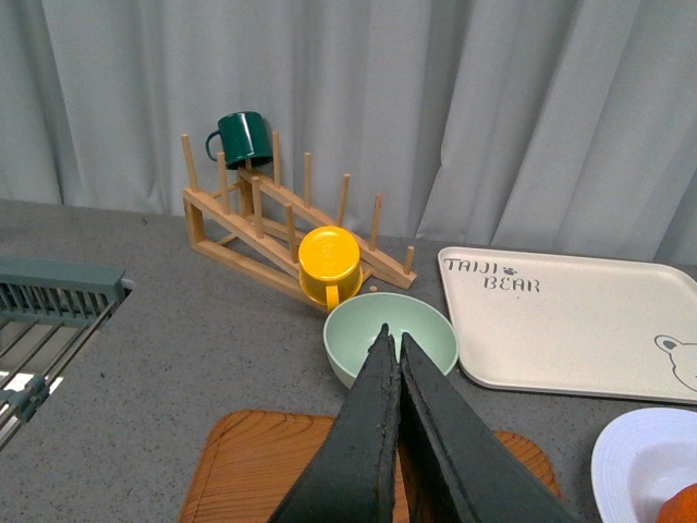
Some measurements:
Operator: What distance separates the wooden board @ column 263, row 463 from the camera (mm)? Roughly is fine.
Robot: 365 mm.
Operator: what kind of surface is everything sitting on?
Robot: a grey speckled tabletop
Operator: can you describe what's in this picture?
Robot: a robot gripper points toward a table holding a wooden rack with two mugs, a pale green bowl, a brown board, a cream tray with a bear drawing, a white plate with something orange-red on it, and a grey-green rack at the left.
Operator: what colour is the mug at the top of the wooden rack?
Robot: dark green
